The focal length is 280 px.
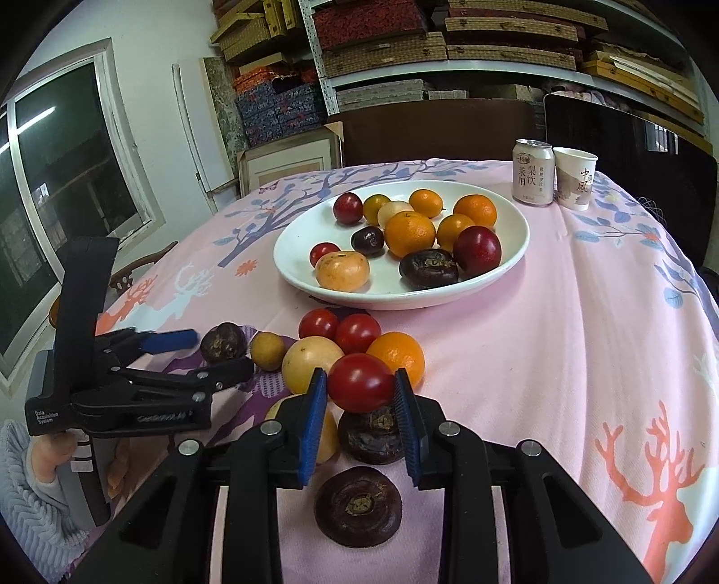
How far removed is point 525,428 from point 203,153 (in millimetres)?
1638

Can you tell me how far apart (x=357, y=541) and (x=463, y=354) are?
0.132 metres

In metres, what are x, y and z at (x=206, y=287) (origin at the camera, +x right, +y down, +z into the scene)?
(-0.198, -0.025, 0.316)

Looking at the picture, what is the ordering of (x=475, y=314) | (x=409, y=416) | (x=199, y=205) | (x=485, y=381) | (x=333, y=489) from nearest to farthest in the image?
1. (x=409, y=416)
2. (x=333, y=489)
3. (x=485, y=381)
4. (x=475, y=314)
5. (x=199, y=205)

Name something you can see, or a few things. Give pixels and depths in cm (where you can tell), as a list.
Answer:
- white oval plate [391, 289]
- red cherry tomato [359, 382]: 11.7 cm
- paper cup [575, 178]: 26.4 cm
- knitted sleeve [28, 508]
- drink can [533, 172]: 28.9 cm

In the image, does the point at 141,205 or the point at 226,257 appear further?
the point at 141,205

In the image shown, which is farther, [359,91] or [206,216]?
[206,216]

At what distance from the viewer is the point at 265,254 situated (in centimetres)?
34.1

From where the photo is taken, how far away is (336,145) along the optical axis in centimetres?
107.3

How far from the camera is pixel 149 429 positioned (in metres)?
0.103

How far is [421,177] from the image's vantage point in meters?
0.449

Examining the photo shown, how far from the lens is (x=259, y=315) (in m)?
0.249

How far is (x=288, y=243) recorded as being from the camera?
0.947ft

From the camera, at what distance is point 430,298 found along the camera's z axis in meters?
0.173

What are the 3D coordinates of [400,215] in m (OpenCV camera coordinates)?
(0.035, -0.082, 0.239)

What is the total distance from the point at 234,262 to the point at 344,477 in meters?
0.319

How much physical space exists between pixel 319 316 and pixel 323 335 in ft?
0.049

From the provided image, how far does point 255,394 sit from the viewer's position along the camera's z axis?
0.182m
